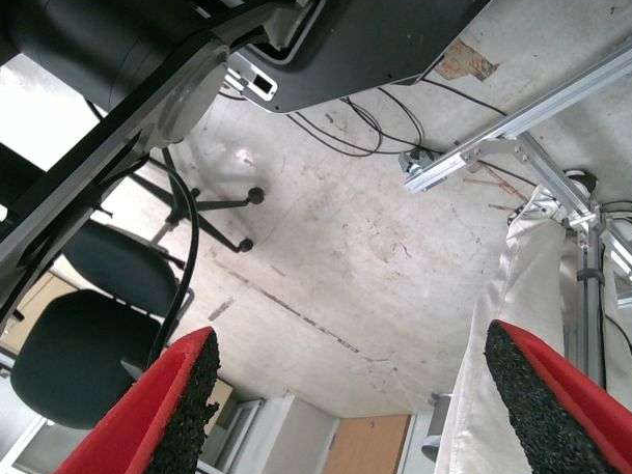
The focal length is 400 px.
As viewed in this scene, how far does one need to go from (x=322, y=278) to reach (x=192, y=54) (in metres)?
1.784

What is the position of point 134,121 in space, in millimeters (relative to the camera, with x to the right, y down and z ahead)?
(-142, -90, 313)

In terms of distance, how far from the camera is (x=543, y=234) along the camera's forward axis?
106.6 centimetres

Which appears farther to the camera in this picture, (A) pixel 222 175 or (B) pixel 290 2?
(A) pixel 222 175

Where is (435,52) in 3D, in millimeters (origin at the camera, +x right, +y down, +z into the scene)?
(211, -326, 705)

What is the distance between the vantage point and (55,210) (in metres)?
0.277

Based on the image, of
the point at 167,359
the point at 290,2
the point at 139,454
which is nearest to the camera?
the point at 139,454

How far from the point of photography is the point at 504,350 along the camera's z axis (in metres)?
0.091

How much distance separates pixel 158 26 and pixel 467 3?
0.518 metres

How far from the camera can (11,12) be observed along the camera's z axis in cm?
33.1

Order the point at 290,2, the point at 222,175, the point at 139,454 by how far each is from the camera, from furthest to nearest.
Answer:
the point at 222,175 → the point at 290,2 → the point at 139,454

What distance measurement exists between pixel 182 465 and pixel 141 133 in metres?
0.317

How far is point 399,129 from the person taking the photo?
4.021ft

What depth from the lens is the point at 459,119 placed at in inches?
44.06

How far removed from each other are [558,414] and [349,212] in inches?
60.71

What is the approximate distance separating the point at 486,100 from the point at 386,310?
49.59 inches

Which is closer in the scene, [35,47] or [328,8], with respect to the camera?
[35,47]

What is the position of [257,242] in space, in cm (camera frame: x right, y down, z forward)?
(-29.9, 2.7, 207.5)

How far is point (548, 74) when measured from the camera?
3.074 feet

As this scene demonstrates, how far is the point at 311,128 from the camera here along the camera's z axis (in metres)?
1.364

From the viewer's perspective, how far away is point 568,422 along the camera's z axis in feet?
0.224

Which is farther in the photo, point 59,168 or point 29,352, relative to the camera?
point 29,352

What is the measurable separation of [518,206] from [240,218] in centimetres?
123.9
